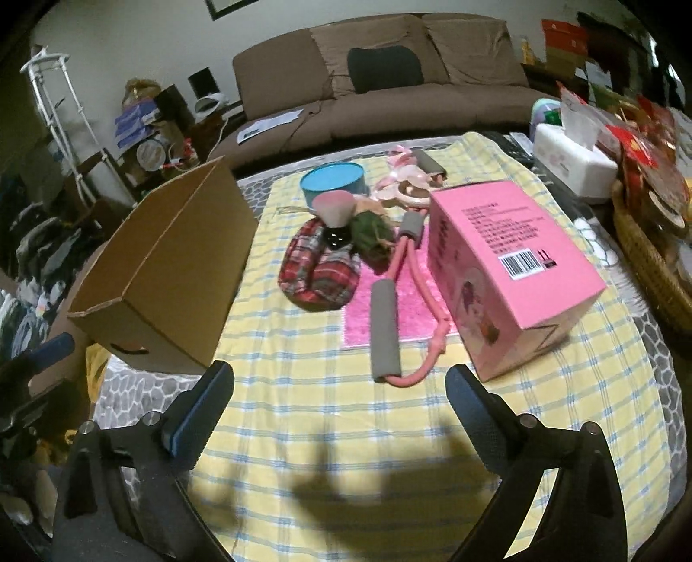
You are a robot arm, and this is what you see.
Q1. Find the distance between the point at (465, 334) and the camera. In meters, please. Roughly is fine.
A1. ~0.23 m

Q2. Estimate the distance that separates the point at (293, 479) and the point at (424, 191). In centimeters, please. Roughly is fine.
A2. ~40 cm

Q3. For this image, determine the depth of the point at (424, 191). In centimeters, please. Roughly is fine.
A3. ~37 cm

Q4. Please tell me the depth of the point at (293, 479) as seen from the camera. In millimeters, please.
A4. ~192 mm

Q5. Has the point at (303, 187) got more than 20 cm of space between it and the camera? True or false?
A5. true

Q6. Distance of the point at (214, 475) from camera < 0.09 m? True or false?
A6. false

